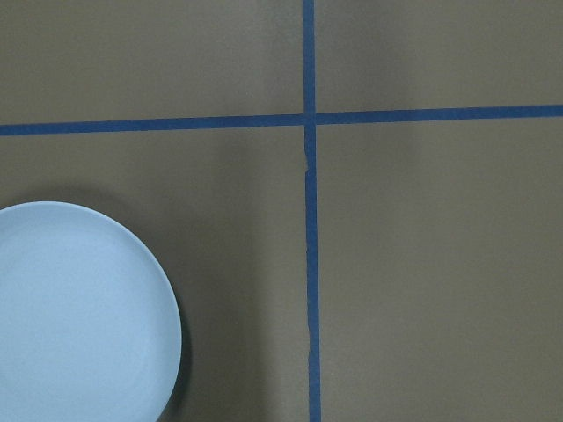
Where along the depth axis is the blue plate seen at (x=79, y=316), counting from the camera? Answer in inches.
14.3 in
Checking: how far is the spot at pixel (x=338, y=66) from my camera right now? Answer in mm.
353 mm
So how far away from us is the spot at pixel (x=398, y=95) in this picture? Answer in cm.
35.0 cm
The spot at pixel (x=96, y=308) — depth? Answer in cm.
36.2 cm
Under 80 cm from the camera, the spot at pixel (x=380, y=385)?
yes
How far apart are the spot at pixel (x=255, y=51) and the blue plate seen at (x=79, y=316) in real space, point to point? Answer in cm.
28.2 cm
